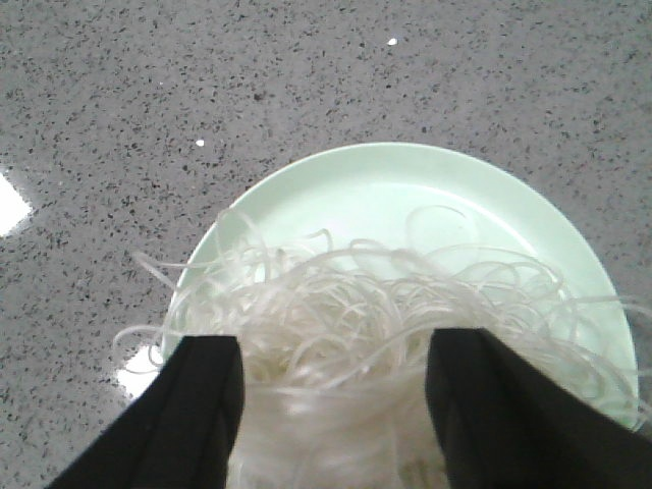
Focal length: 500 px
Q1. I want to know how far the spot at x=504, y=330 is from the camera.
Options: 20.2 cm | 30.3 cm
A1. 20.2 cm

Q2. I want to know how far the spot at x=291, y=99 is from the spot at x=643, y=220.
Options: 2.1 cm | 18.0 cm | 8.7 cm | 4.2 cm
A2. 18.0 cm

Q3. Which one is less deep in the scene, the spot at x=643, y=220 or the spot at x=553, y=450?
Options: the spot at x=643, y=220 | the spot at x=553, y=450
A3. the spot at x=553, y=450

Q4. How far away does the spot at x=598, y=191 sit from the point where this was shot?
Options: 40.3 cm | 23.8 cm | 14.0 cm | 8.3 cm
A4. 23.8 cm

Q5. For this image, determine the depth of the spot at x=291, y=99.
Options: 26.9 cm | 16.7 cm
A5. 26.9 cm

Q6. What's the depth to the spot at x=580, y=194?
Options: 23.8 cm | 48.7 cm
A6. 23.8 cm

Q7. distance from camera to the spot at x=429, y=88?
Options: 26.6 cm | 45.1 cm | 129.9 cm | 76.6 cm
A7. 26.6 cm

